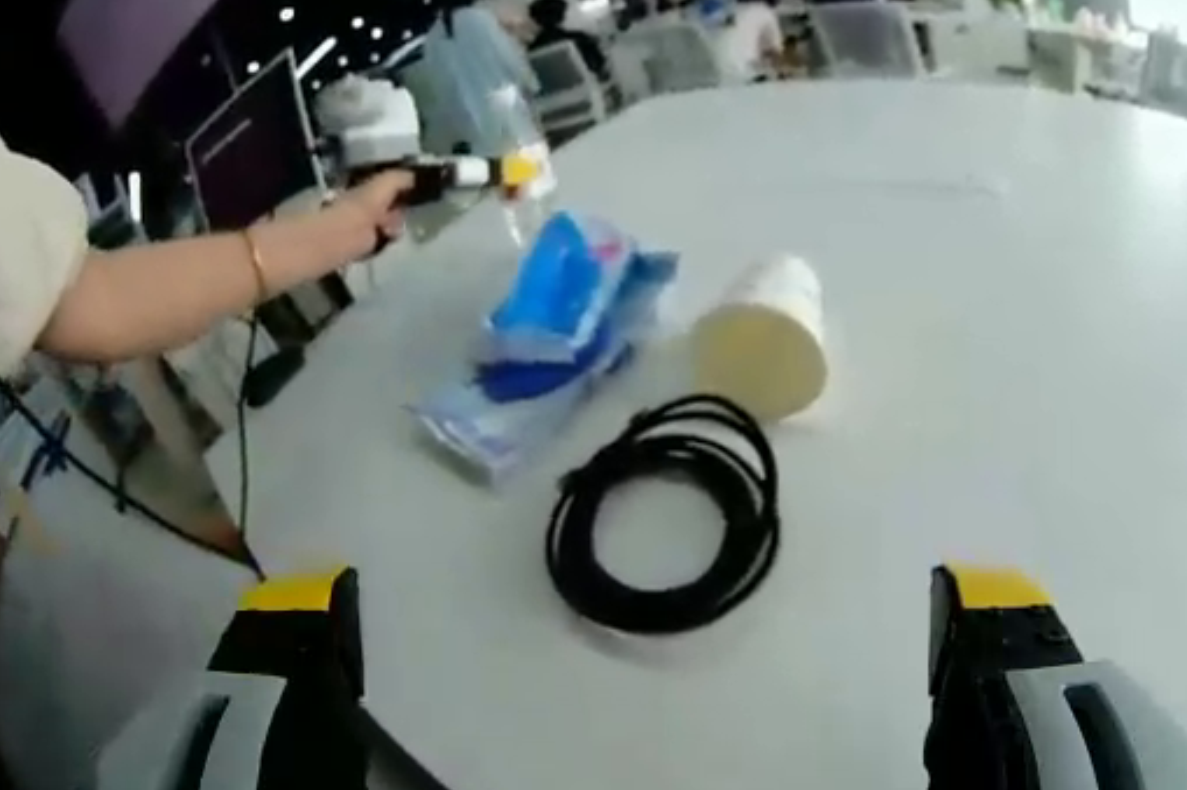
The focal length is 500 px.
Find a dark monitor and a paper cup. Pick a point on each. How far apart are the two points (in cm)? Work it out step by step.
Dark monitor: at (253, 147), depth ≈ 54.0 cm
Paper cup: at (756, 346), depth ≈ 23.2 cm
Gap in the image plane ≈ 72.9 cm
Depth gap = 54.0 - 23.2 = 30.8 cm
Total distance = √(gap in the image plane² + depth gap²) = √(72.9² + 30.8²) = 79.1 cm
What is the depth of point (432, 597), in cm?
22.1
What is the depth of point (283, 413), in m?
0.42
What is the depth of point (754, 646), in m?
0.17
